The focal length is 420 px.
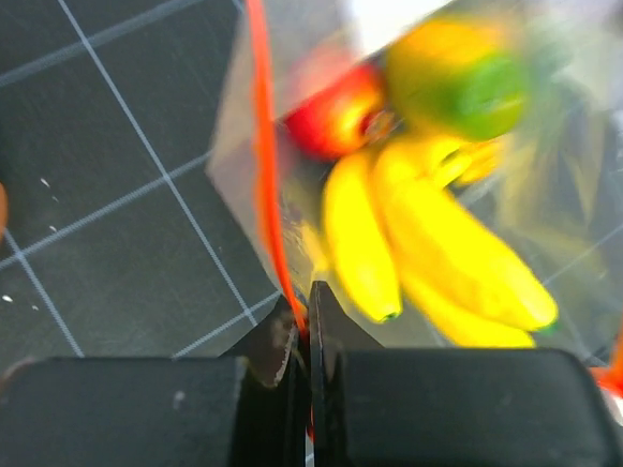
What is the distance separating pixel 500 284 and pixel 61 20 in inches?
12.63

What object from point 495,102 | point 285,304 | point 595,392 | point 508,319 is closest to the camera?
point 595,392

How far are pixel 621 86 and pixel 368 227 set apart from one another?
29.4 centimetres

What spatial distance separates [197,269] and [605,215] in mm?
333

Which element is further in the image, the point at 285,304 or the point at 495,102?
the point at 495,102

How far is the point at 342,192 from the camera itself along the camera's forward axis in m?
0.25

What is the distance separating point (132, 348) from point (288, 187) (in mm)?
148

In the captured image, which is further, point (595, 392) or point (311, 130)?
point (311, 130)

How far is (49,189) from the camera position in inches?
10.85

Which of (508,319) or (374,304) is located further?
(374,304)

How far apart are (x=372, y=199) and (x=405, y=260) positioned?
43 mm

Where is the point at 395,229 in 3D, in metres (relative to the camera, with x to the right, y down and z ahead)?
(0.045, -0.002, 0.226)

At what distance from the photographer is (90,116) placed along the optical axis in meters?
0.28

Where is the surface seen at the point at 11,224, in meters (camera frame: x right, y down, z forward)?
(-0.192, -0.006, 0.269)

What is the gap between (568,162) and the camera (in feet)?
1.13

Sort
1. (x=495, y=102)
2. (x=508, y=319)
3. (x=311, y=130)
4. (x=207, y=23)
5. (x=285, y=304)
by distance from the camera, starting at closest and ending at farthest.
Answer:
(x=285, y=304) → (x=508, y=319) → (x=495, y=102) → (x=311, y=130) → (x=207, y=23)

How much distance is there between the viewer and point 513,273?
18.0cm

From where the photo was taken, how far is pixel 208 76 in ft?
0.99

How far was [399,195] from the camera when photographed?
22.5 cm

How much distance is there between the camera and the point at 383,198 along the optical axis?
0.23 metres

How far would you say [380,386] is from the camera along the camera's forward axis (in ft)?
0.11

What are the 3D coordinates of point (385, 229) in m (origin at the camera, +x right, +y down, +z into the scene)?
(0.041, -0.002, 0.235)
